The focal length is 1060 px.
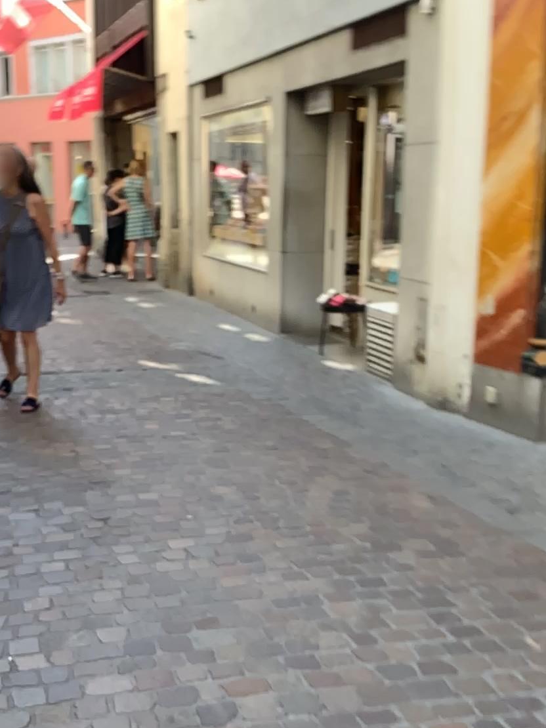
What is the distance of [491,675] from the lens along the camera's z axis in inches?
119

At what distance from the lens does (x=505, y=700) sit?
288 cm

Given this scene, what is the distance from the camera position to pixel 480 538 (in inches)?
170

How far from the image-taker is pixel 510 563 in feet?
13.2

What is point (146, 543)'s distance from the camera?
13.5 ft

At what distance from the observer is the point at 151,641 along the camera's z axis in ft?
10.5

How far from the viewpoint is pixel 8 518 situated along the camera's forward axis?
4.43 meters

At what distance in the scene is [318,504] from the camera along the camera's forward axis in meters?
4.66

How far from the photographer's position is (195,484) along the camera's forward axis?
494 centimetres
